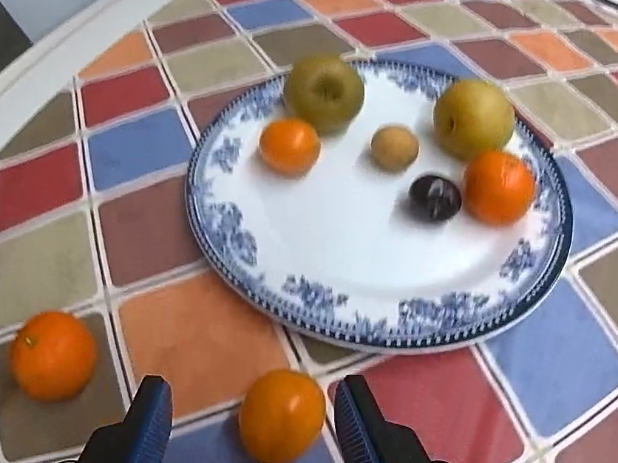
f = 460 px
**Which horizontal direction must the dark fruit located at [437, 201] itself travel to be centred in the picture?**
left

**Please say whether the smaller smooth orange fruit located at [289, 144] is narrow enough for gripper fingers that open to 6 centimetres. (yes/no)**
yes

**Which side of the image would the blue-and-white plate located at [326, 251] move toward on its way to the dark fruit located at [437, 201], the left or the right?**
right

